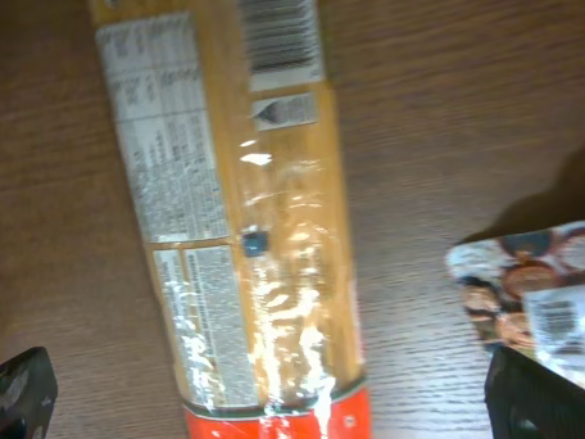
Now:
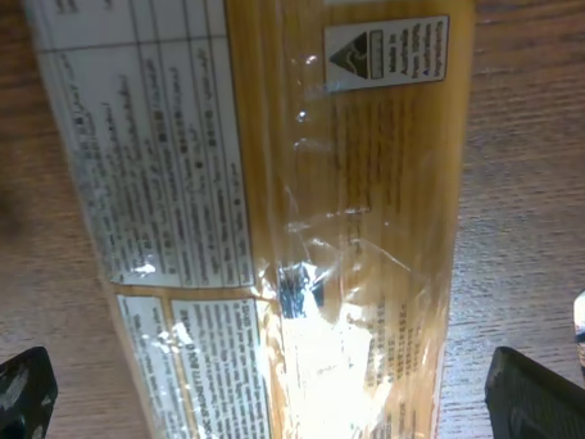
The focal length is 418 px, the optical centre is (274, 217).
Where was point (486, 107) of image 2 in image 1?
[361, 137]
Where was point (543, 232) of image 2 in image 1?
[413, 211]
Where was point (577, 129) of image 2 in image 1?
[418, 146]
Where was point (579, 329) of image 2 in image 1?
[453, 277]
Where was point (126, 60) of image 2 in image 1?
[159, 123]
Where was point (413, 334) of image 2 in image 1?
[327, 269]
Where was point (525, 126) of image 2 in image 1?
[386, 146]
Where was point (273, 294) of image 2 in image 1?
[240, 242]
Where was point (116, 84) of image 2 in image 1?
[155, 134]
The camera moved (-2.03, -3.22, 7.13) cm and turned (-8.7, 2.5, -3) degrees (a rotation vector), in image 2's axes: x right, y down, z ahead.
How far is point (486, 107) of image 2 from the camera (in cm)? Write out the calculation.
Same point in image 1: (361, 137)
Lens distortion: small
With the camera's turn undone = (361, 137) rotated by (8.7, -2.5, 3) degrees = (351, 74)
Parallax in x = 351 - 486 = -135 px
Pixels from centre = 351 - 274 = 77 px
Depth = (focal length * move right - pixels from centre * move ahead) / parallax = (418 * (-2.03) - 77 * 7.13) / (-135) = (-848.54 - 549.01) / (-135) = -1397.55 / (-135) = 10.4 cm
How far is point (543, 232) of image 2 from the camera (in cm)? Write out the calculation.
Same point in image 1: (413, 211)
Lens distortion: small
With the camera's turn undone = (413, 211) rotated by (8.7, -2.5, 3) degrees = (396, 154)
Parallax in x = 396 - 543 = -147 px
Pixels from centre = 396 - 274 = 122 px
Depth = (focal length * move right - pixels from centre * move ahead) / parallax = (418 * (-2.03) - 122 * 7.13) / (-147) = (-848.54 - 869.86) / (-147) = -1718.4 / (-147) = 11.7 cm
